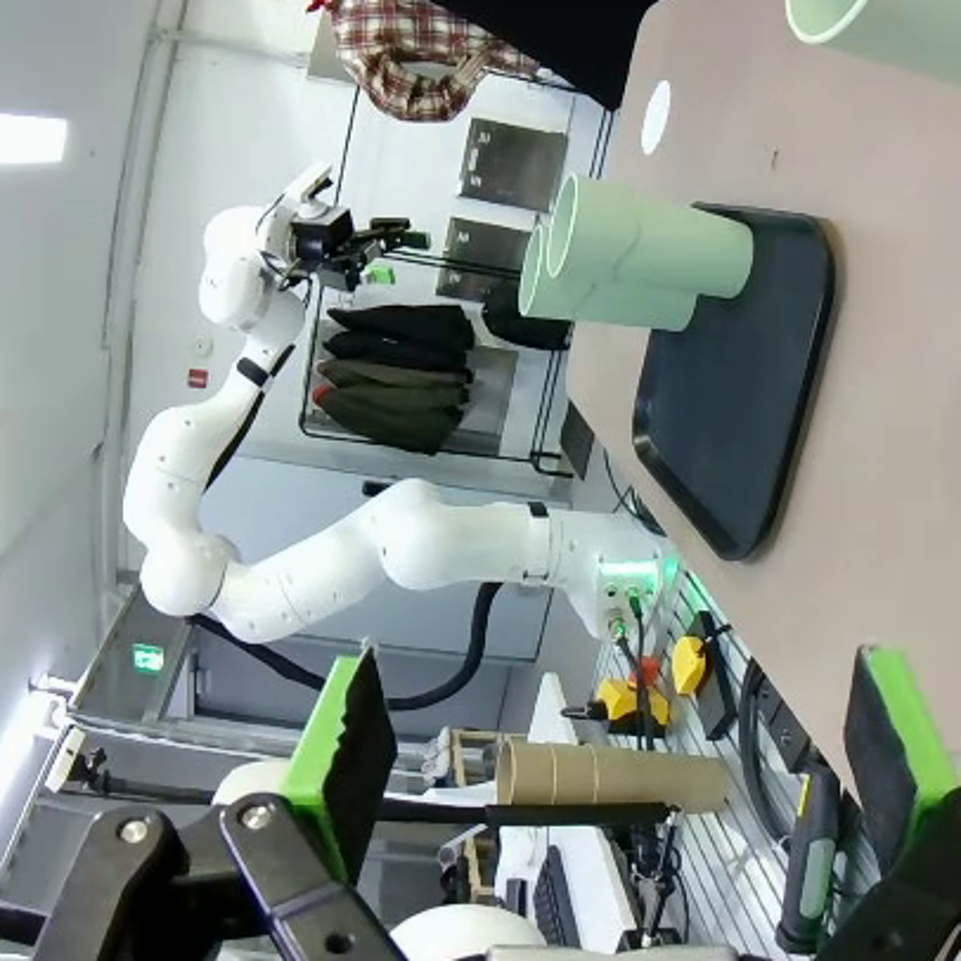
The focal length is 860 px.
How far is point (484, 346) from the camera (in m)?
4.778
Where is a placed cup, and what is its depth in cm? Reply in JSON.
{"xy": [616, 235], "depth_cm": 65.0}
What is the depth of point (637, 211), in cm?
65.6
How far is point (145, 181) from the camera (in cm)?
385.5
